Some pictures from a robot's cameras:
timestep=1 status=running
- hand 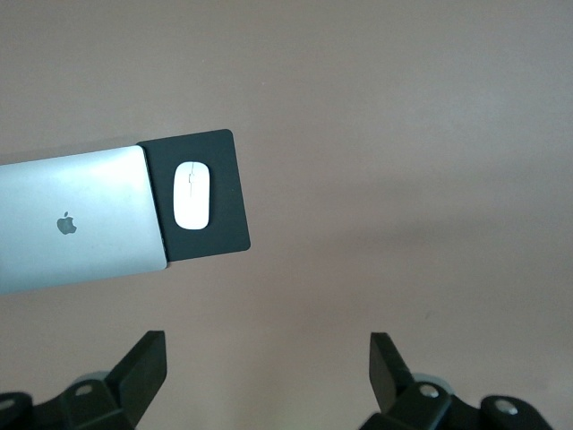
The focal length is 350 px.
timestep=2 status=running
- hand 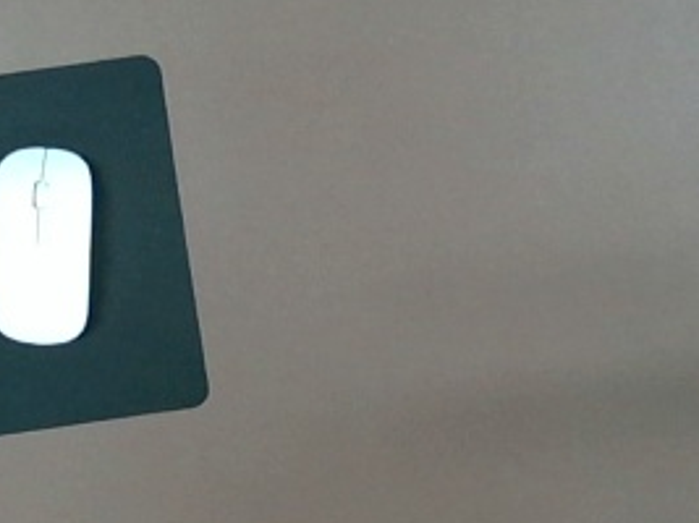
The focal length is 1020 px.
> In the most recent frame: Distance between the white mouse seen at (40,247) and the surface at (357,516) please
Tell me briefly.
Straight line: 24.8 centimeters.
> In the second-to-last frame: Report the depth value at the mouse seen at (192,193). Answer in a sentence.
It's about 56.7 centimeters away.
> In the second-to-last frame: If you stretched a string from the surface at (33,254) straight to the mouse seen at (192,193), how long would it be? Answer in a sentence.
The distance is about 29.1 centimeters.
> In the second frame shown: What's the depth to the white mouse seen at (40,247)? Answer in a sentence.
I'd estimate 56.8 centimeters.
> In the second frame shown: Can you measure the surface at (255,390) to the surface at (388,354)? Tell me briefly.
Just about 8.3 centimeters.
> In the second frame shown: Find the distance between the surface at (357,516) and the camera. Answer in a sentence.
The surface at (357,516) sits about 61.6 centimeters away.
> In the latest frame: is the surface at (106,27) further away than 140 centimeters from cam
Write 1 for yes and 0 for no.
0
